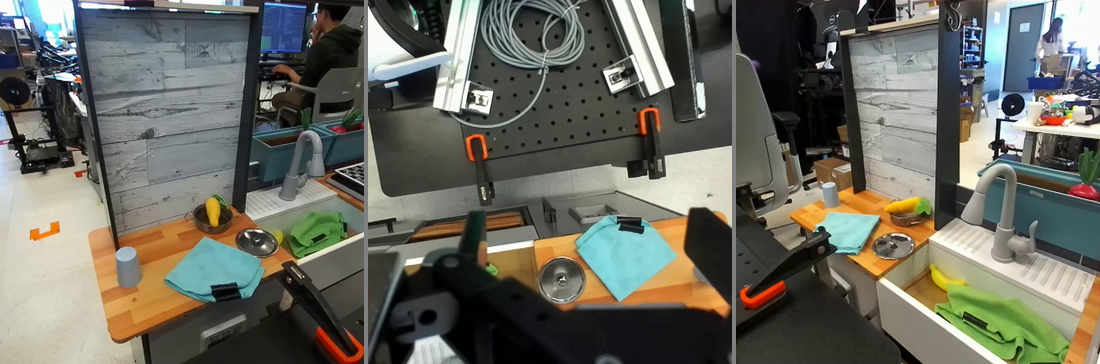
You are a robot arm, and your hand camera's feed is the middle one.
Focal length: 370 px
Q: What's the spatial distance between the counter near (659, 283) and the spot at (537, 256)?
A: approximately 25.8 centimeters
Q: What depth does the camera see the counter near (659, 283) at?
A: approximately 77.6 centimeters
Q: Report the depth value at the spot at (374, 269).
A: approximately 10.2 centimeters
